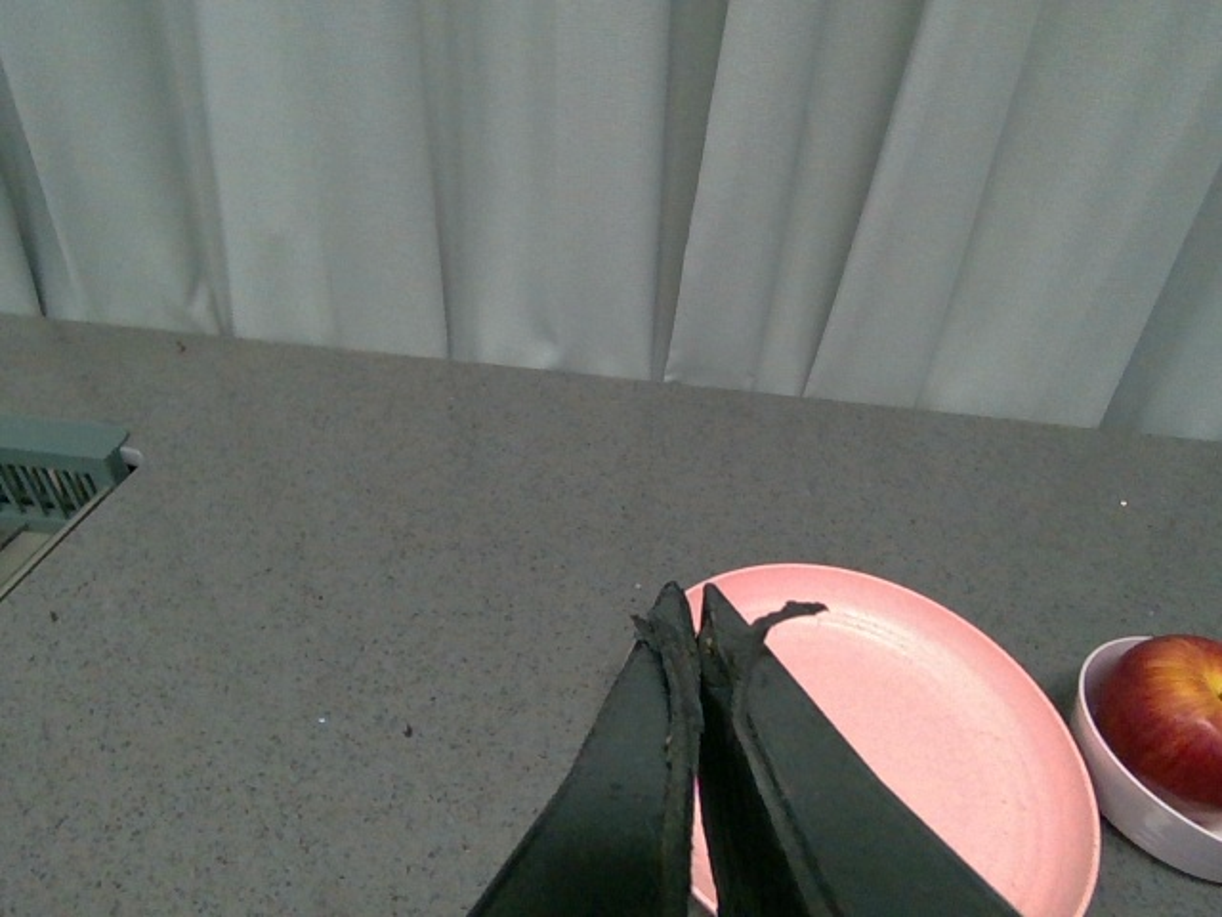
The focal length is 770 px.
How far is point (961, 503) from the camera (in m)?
0.574
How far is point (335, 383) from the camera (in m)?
0.654
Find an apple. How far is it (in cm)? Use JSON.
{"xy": [1159, 698], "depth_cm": 35.2}
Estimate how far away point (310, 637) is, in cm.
43.2
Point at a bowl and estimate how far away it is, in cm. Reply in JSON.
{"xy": [1148, 820], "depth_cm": 34.4}
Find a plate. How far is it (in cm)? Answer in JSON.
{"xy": [930, 702], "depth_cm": 41.1}
